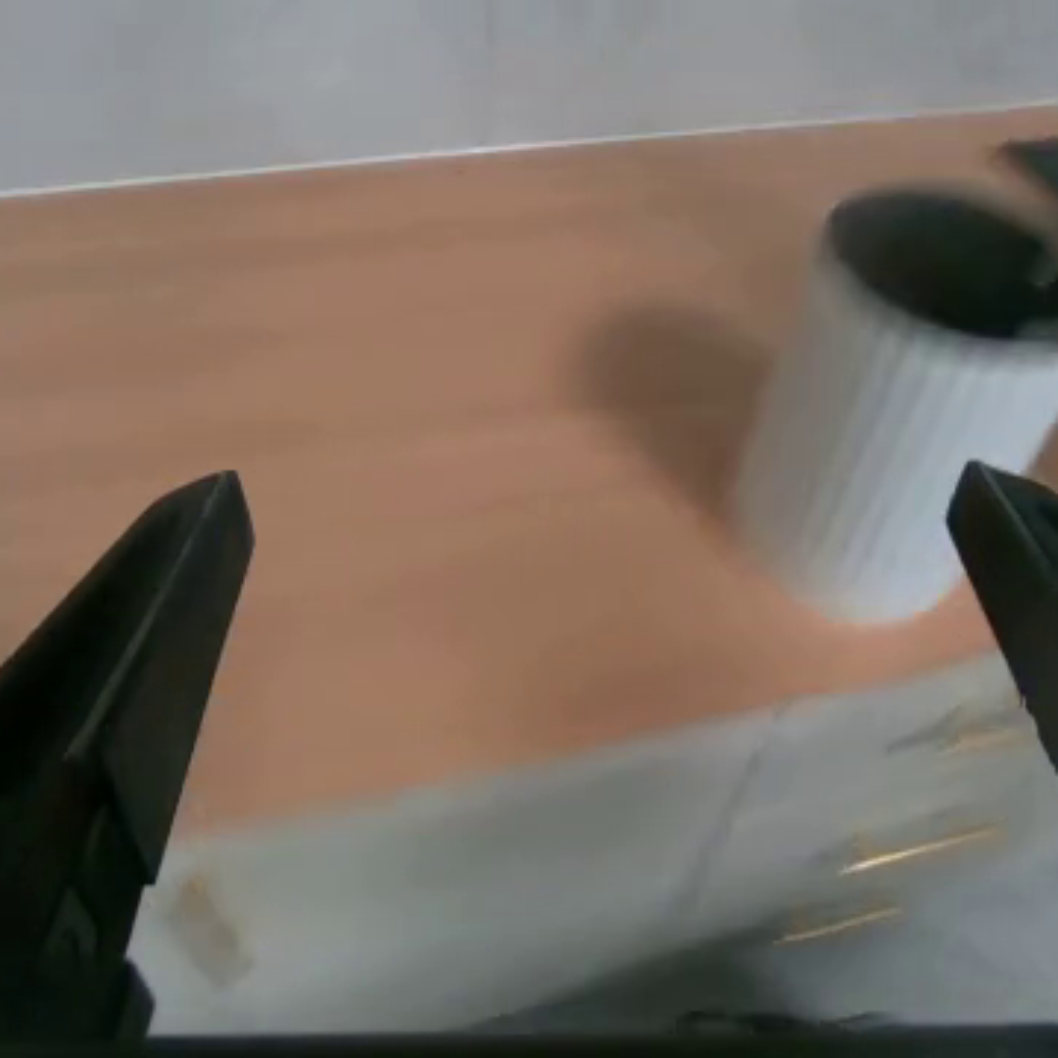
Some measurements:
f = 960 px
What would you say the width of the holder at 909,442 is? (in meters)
0.127 m
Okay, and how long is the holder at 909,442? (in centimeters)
22.7 cm
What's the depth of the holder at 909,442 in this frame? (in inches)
17.3 in
